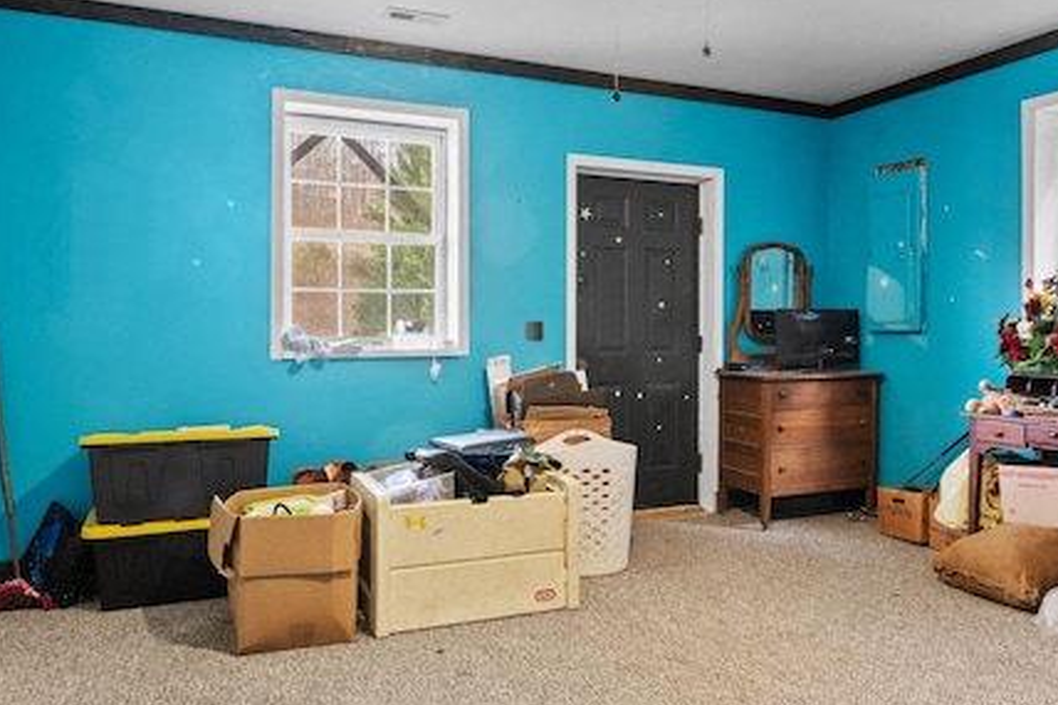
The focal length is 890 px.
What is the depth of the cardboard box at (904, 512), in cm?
462.7
